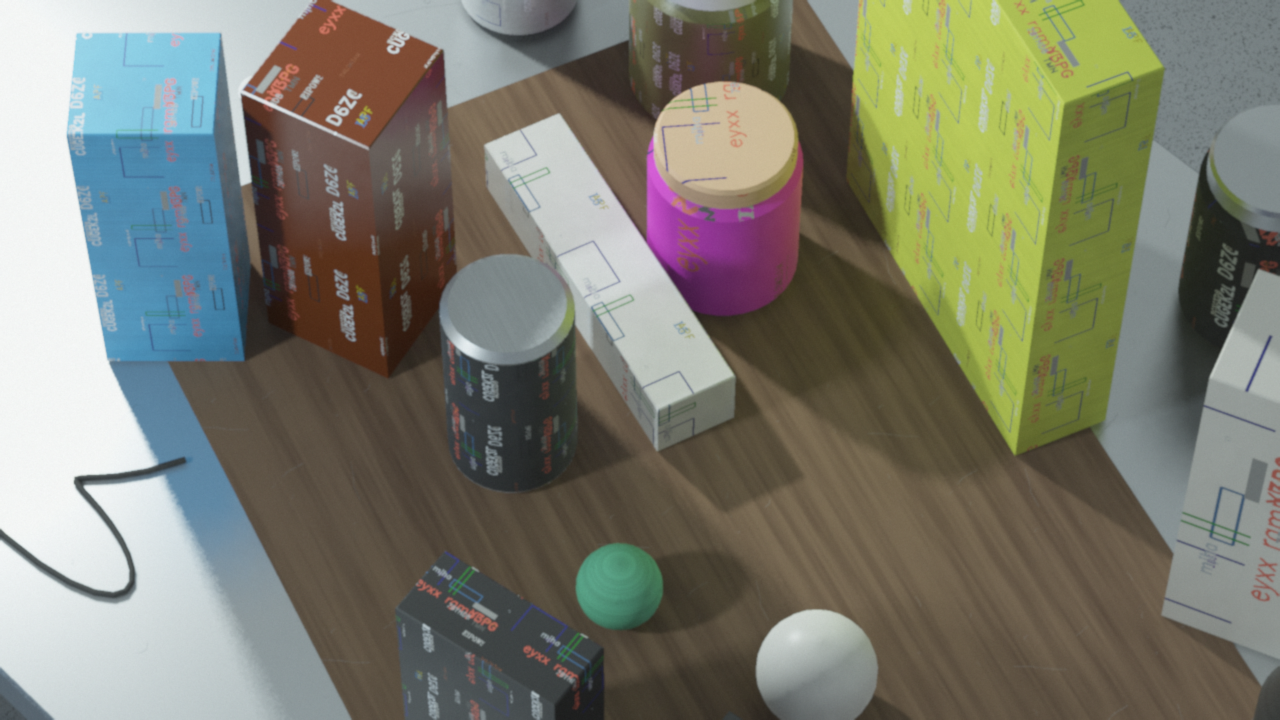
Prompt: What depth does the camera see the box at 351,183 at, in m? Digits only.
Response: 2.0

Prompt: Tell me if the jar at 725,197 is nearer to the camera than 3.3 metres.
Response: yes

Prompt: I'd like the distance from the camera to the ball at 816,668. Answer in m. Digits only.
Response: 2.0

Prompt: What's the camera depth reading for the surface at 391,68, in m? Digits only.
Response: 2.0

